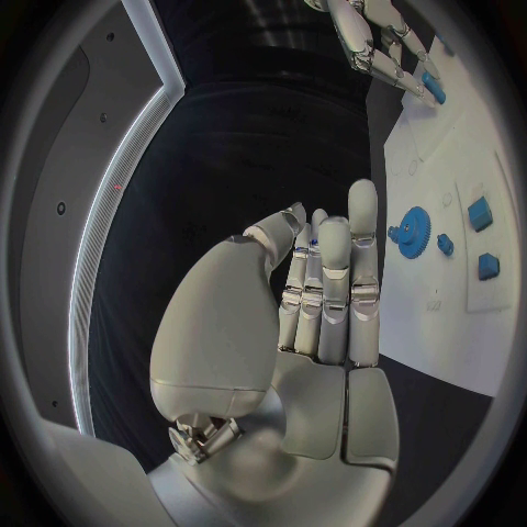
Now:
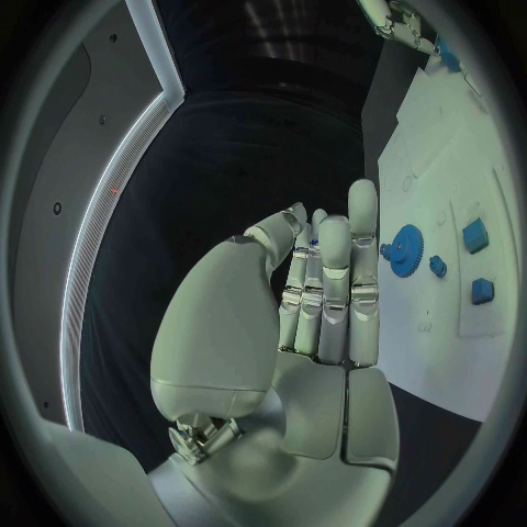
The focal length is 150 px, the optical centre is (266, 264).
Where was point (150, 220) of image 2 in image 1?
[156, 213]
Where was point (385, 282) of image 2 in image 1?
[393, 264]
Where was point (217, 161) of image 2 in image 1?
[221, 152]
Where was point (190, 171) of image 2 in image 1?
[194, 163]
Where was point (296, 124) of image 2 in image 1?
[300, 113]
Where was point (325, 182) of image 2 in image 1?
[330, 170]
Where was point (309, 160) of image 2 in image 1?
[313, 148]
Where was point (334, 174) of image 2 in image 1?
[339, 161]
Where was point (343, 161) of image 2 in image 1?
[347, 149]
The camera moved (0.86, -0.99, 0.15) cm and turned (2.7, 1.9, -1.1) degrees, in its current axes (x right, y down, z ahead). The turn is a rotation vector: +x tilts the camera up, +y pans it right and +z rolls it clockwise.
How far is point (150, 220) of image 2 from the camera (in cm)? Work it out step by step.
Match in image 1: (156, 213)
Lens distortion: too large to triangulate
Estimated depth ≈ 73.3 cm
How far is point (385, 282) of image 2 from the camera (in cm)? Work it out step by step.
Match in image 1: (393, 264)
Lens distortion: too large to triangulate
Estimated depth ≈ 21.0 cm
